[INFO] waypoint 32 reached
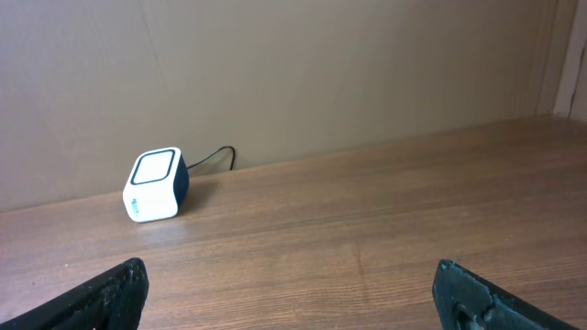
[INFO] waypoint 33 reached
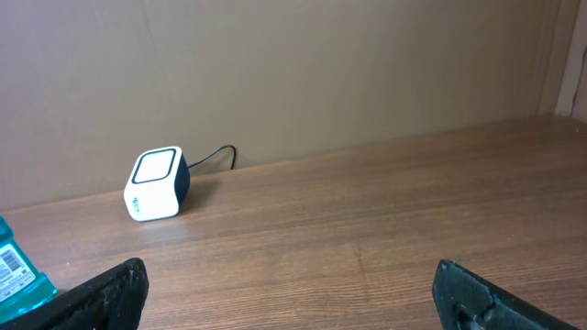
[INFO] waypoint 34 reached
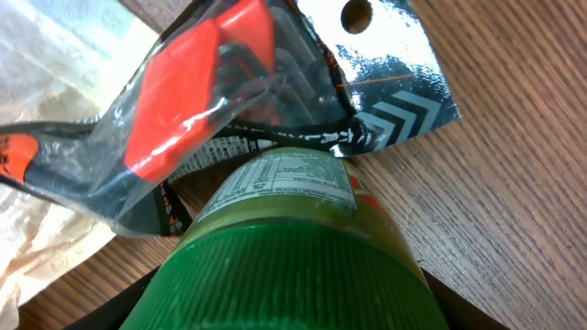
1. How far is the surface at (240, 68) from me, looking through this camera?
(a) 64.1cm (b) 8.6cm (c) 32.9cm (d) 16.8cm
b
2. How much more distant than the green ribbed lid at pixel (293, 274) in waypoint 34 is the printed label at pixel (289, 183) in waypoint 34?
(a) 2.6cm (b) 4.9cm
a
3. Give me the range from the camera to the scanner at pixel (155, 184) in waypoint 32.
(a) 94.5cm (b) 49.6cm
b
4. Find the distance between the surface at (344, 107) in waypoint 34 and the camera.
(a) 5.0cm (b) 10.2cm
b
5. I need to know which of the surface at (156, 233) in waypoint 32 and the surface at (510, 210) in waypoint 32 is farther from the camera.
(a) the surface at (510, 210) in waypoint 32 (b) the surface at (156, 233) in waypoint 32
b
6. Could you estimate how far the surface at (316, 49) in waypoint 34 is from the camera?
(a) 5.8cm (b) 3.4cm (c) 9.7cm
c
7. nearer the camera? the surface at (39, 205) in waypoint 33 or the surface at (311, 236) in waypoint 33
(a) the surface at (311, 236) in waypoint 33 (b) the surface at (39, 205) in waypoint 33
a
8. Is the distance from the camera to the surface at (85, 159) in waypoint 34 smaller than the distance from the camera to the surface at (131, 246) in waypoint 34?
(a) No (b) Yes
b
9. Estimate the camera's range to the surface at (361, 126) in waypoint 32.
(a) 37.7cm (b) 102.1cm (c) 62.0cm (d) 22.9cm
c
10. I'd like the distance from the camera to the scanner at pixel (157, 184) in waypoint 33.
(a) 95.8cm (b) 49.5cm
b
